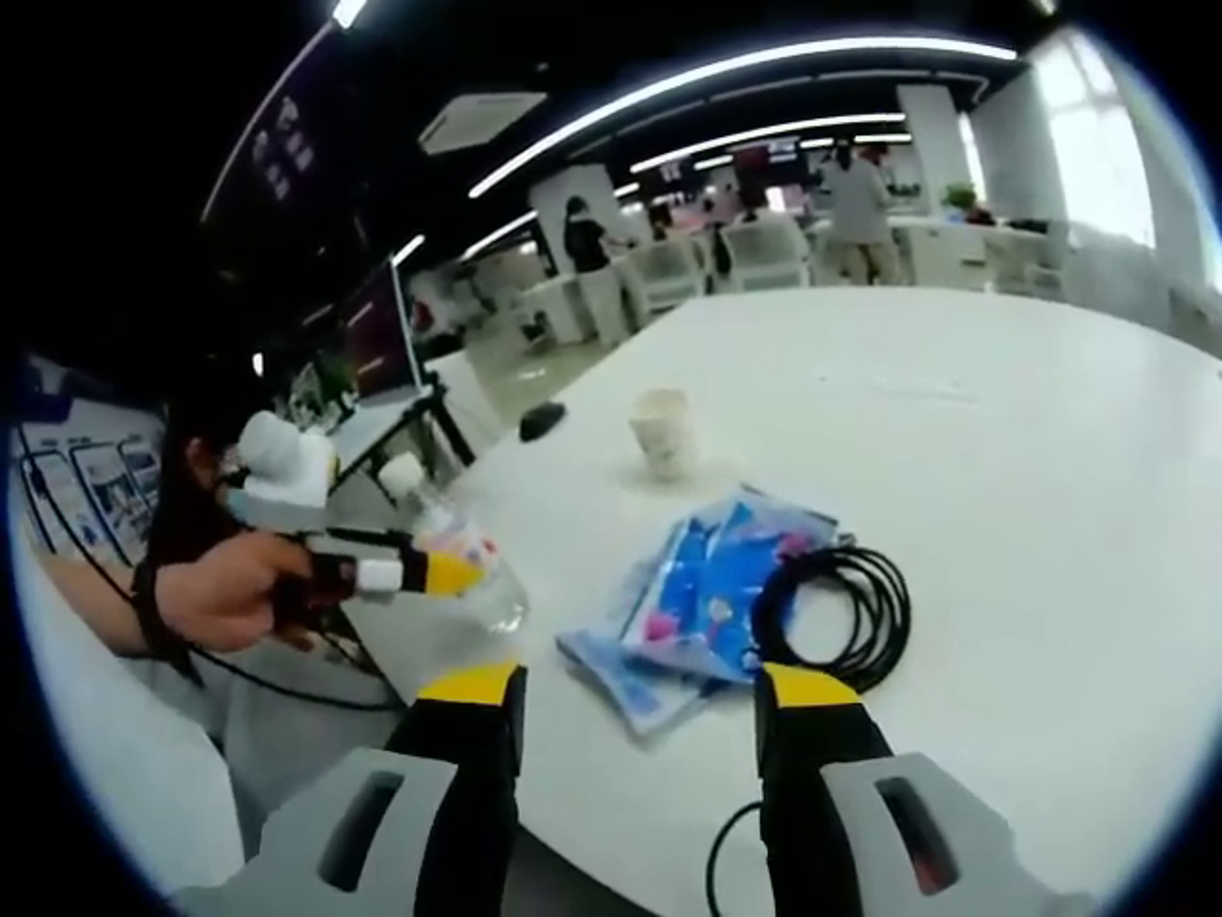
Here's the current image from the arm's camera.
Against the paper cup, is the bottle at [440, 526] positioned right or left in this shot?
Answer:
left
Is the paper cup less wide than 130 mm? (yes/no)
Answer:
yes
